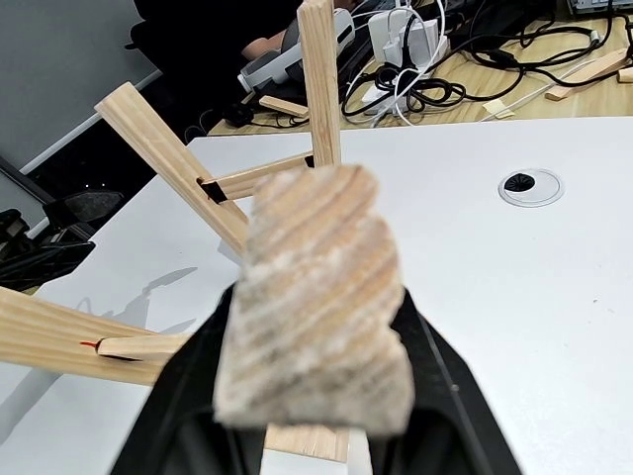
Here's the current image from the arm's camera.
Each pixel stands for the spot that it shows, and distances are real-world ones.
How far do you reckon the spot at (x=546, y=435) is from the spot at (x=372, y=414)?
Approx. 21 cm.

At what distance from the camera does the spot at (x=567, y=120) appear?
Approx. 34 cm.

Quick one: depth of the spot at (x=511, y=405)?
Approx. 21 cm.

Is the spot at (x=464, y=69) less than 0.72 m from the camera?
Yes.

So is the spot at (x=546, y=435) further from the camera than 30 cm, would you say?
No.

